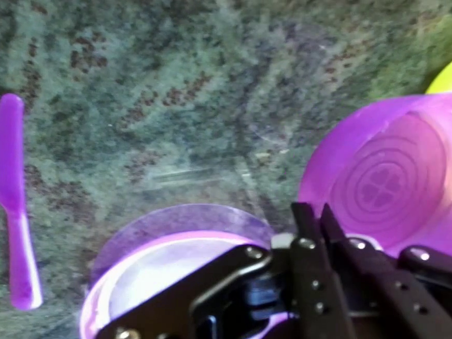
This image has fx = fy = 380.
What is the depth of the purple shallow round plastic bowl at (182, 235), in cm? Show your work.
Actual size ≈ 14.3 cm
Edges: (80, 311), (237, 209)
Size in pixels = √((237 − 80)² + (311 − 209)²) = 187 px
Distance = focal length × actual size ÷ size in pixels = 380 × 14.3 ÷ 187 = 29.1 cm
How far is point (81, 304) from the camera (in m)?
0.318
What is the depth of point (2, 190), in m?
0.253
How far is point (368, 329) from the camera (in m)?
0.090
